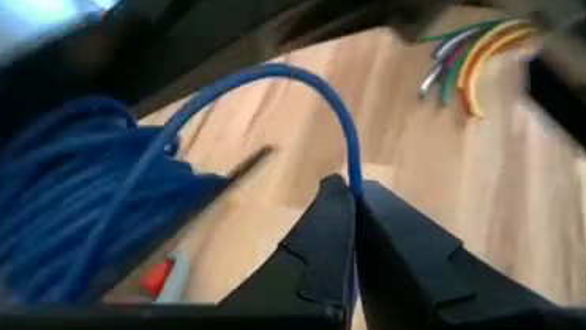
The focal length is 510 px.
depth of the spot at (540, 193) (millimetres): 371
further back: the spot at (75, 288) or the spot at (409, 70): spot at (409, 70)
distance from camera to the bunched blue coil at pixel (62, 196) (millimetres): 97
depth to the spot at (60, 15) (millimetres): 2278
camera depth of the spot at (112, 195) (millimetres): 98
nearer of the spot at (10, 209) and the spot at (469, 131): spot at (10, 209)
